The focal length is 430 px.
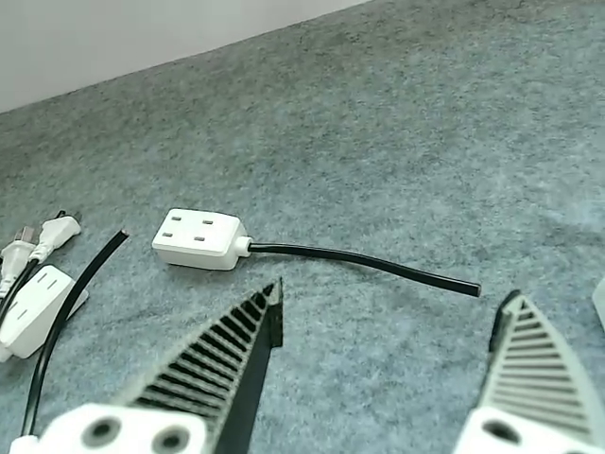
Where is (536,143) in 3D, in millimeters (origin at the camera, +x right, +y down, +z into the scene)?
(135, -44, 241)

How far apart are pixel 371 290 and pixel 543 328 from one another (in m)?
0.10

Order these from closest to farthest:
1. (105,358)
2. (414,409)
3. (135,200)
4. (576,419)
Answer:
(576,419)
(414,409)
(105,358)
(135,200)

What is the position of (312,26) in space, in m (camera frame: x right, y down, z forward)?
(0.016, -0.177, 0.391)

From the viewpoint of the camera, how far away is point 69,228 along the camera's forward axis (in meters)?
0.29

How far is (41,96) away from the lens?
0.44 m

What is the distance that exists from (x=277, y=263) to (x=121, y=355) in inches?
3.68

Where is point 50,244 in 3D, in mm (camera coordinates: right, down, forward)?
(-160, 14, 282)

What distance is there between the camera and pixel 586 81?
0.859 feet

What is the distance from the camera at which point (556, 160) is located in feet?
0.76

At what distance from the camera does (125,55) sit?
0.42m

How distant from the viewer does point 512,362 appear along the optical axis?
0.323 ft

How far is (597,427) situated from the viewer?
0.266 ft

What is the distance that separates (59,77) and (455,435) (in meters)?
0.46

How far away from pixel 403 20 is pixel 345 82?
8.5cm

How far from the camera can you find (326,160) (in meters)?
0.28

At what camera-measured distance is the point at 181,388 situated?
91mm

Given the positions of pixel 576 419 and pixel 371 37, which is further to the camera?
pixel 371 37

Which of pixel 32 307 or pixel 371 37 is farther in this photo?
pixel 371 37

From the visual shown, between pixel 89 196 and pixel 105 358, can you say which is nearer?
pixel 105 358

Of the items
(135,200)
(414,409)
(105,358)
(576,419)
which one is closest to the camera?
(576,419)

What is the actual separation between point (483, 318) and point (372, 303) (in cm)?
4.8

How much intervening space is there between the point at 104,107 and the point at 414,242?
0.32 meters
